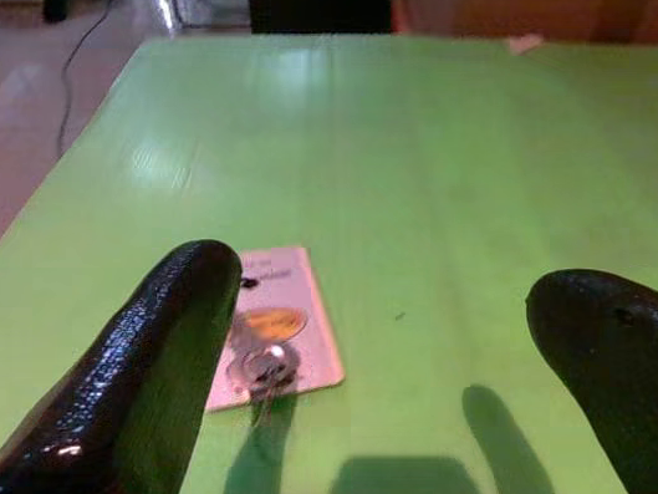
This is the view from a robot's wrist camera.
[request] How much distance separates the camera from point (421, 148)?
[reply] 12.1 inches.
[request] Need depth of point (326, 227) from the camera.
[reply] 9.8 inches.
[request] What's the distance to point (411, 312) from the camera position?
[reply] 8.2 inches.
[request] Give me the range from the camera to point (123, 85).
[reply] 14.4 inches.
[request] Please tell me whether point (184, 125) or point (254, 302) is farther from the camera.
[reply] Point (184, 125).
[request] Point (179, 218) is how far from the camera?
[reply] 10.0 inches.
